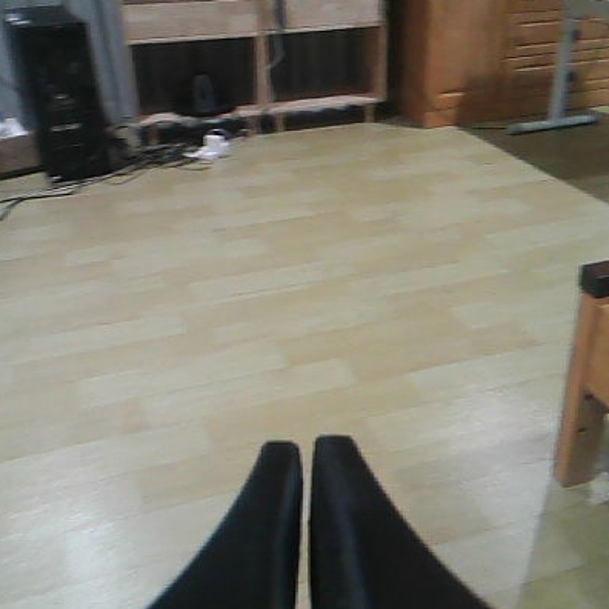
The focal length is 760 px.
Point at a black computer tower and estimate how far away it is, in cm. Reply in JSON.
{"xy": [49, 40], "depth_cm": 271.7}
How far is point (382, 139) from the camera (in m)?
3.375
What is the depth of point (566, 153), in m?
3.124
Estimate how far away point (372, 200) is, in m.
2.719
